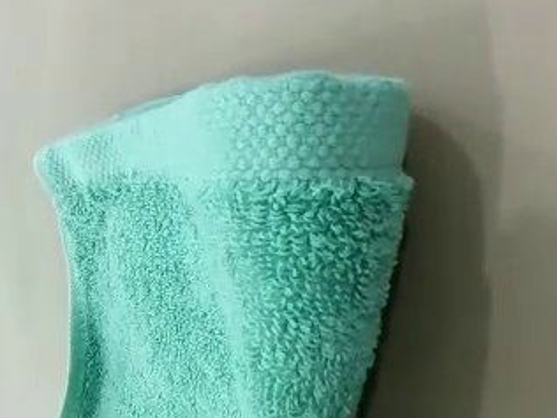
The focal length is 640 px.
Between point x=163, y=25 and point x=406, y=251, which is further from where the shot was taken?

Point x=163, y=25.

Please tell me the depth of point x=14, y=147 as seen from the camera. Answer in inches.

About 13.9 inches.

Now determine: point x=37, y=410 or point x=261, y=270, which is farther from the camera?

Point x=37, y=410.

